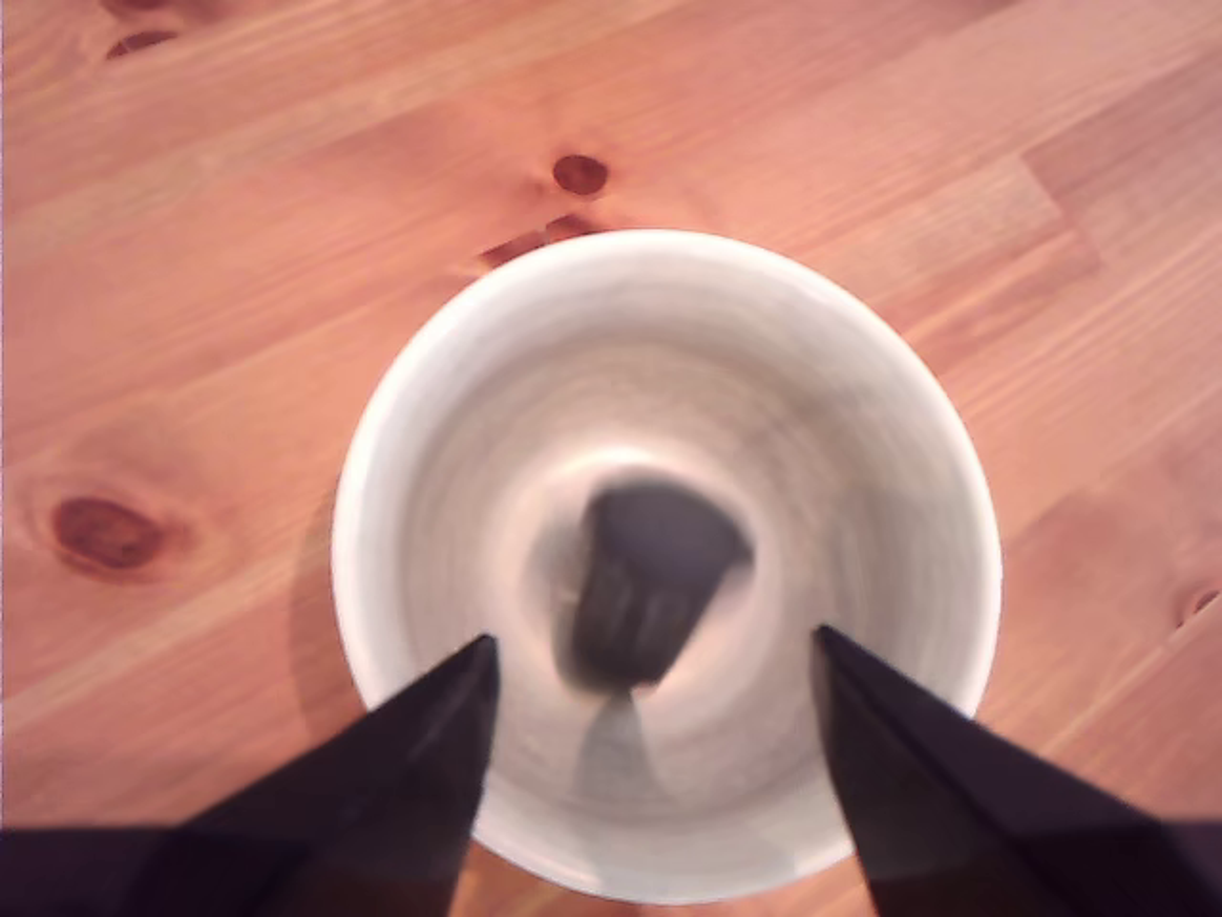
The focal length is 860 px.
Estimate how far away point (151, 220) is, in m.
0.216
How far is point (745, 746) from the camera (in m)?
0.184
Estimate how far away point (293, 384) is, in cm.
21.0
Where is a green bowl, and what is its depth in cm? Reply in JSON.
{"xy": [411, 449], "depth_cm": 16.0}
